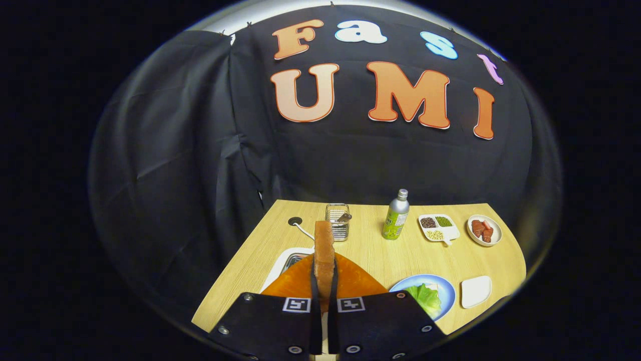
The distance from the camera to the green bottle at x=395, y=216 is 441mm.
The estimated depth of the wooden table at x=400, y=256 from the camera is 415mm.
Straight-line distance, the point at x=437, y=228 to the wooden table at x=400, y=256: 212mm.
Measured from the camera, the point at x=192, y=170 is 549mm away.
